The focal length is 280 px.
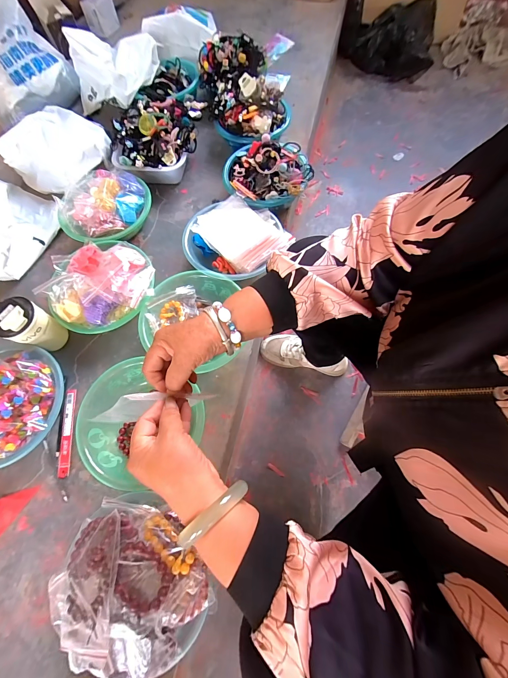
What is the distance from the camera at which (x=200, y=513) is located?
23.8 centimetres

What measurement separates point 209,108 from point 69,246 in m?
0.574

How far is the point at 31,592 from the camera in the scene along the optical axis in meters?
0.480

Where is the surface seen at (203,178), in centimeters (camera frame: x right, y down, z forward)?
(-16.0, -49.2, 85.0)

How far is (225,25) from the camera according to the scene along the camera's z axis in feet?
4.244

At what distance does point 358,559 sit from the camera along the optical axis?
0.264 meters

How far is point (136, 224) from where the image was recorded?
2.326 ft

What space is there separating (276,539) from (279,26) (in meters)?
1.716

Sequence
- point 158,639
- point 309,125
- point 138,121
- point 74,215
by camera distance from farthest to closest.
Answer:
1. point 309,125
2. point 138,121
3. point 74,215
4. point 158,639

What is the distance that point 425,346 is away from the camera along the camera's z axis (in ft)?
0.794

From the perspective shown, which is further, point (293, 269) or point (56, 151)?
point (56, 151)

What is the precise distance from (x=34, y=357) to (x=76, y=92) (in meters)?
1.018

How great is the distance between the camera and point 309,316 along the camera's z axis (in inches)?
13.48

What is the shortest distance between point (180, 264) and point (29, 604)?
29.46 inches

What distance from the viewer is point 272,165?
68.3 cm

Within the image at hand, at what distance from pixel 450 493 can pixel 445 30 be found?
2082mm

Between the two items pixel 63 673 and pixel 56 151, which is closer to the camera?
pixel 63 673

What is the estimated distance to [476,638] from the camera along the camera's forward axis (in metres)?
0.187

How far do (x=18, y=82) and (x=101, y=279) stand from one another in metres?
0.837

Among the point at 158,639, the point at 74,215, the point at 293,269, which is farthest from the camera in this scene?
the point at 74,215

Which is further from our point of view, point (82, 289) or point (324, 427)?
point (324, 427)

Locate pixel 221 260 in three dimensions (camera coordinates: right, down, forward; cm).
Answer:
(-8.2, -19.2, 68.0)

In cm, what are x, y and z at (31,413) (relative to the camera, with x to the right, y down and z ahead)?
(-42.5, 14.1, 51.2)
